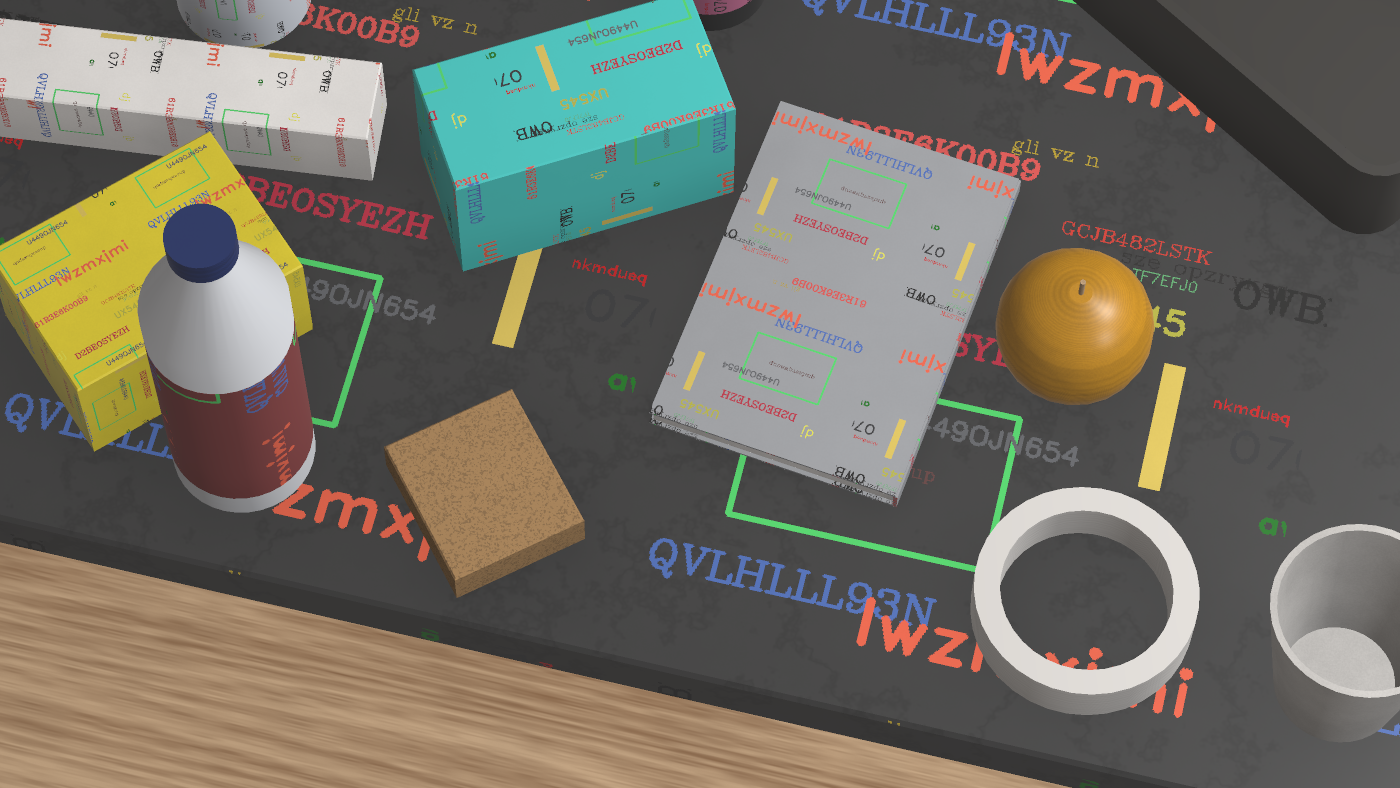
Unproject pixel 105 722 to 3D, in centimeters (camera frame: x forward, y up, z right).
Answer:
(285.3, -22.3, -40.3)

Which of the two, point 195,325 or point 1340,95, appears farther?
point 1340,95

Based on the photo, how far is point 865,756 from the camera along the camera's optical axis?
2.846m

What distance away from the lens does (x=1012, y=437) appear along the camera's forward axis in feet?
6.230

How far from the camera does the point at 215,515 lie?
1.879 meters

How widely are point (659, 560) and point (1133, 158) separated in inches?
11.88

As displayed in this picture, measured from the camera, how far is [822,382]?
1.898 meters

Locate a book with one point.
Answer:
(836,303)

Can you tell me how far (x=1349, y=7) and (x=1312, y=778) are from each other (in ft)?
1.285

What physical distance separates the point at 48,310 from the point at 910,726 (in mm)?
421

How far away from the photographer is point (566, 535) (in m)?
1.861

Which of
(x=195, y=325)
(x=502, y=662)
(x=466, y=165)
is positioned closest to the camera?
(x=195, y=325)

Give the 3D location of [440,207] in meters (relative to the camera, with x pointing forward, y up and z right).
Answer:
(1.947, 0.086, -0.120)

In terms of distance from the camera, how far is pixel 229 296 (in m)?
1.733

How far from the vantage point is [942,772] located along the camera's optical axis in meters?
2.841

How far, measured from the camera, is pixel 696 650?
6.076 ft

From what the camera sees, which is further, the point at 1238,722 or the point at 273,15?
the point at 273,15

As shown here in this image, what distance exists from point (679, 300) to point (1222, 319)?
249 mm
